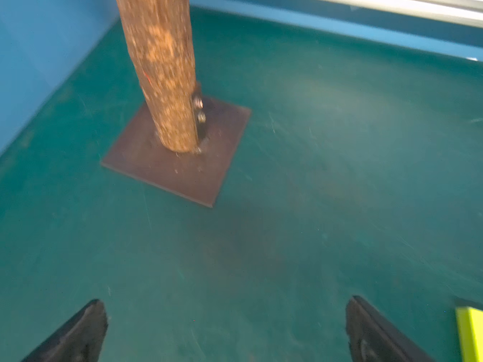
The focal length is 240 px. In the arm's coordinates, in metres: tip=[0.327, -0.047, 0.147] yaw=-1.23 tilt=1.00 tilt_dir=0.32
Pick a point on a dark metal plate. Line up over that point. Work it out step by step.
Dark metal plate: at (190, 175)
Spot straight below the gripper: (222, 305)
Offset right in the image ≈ -0.036 m
Offset up in the image ≈ 0.119 m
Image right, in the arm's axes = (cos(yaw), sin(yaw)) = (cos(-1.23), sin(-1.23)) = (0.334, -0.942)
Image up, in the arm's axes = (-sin(yaw), cos(yaw)) = (0.942, 0.334)
Move = offset right × image right + offset up × image up = -0.036 × (0.334, -0.942) + 0.119 × (0.942, 0.334) = (0.100, 0.074) m
Target = tip + move = (0.327, -0.047) + (0.100, 0.074) = (0.427, 0.027) m
Distance to move = √(0.100² + 0.074²) = 0.124 m
Lined up before the move (within 0.02 m)? 0.124 ≥ 0.02, so no
